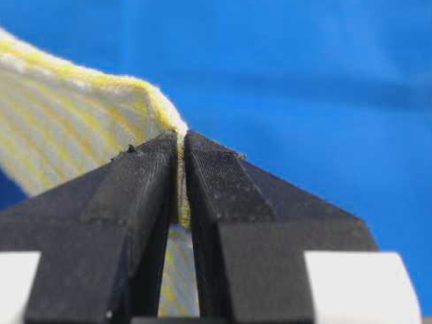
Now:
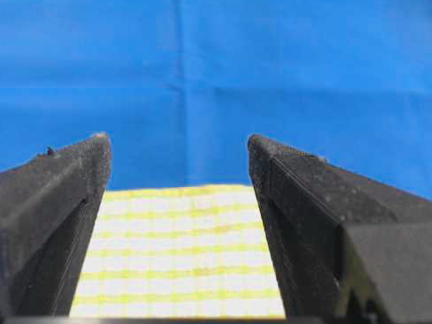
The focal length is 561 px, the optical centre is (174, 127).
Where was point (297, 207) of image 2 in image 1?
on the gripper
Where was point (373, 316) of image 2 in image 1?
on the gripper
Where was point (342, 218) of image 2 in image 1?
on the gripper
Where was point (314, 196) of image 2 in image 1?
on the gripper
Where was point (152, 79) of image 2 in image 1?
out of view
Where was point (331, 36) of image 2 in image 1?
out of view
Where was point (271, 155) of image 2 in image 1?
on the gripper
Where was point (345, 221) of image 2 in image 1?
on the gripper
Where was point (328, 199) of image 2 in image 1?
on the gripper
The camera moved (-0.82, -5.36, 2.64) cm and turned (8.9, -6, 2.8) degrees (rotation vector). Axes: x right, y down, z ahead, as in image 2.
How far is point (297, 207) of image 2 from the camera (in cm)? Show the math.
Same point in image 1: it moves with the camera, so can't triangulate
Estimated depth ~ 12.1 cm
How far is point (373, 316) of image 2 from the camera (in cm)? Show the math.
Same point in image 1: it moves with the camera, so can't triangulate
Estimated depth ~ 8.5 cm
